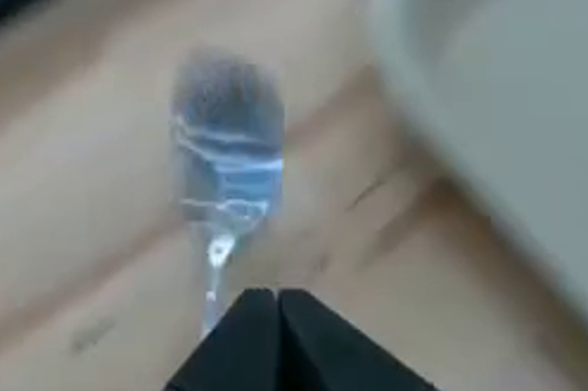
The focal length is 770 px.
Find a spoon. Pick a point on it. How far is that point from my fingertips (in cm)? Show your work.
Where the fingertips would meet: pixel (282, 326), depth ≈ 11.0 cm
Spoon: pixel (226, 152), depth ≈ 24.5 cm
Forward = object depth - fingertip depth = 24.5 - 11.0 = 13.5 cm
Right of the fingertips ≈ -0.5 cm
Down from the fingertips ≈ -3.2 cm
Distance = √(forward² + right² + down²) = √(13.5² + (-0.5)² + (-3.2)²) = 13.9 cm
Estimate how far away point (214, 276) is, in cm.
23.2
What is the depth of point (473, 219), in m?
0.237
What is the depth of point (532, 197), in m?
0.237
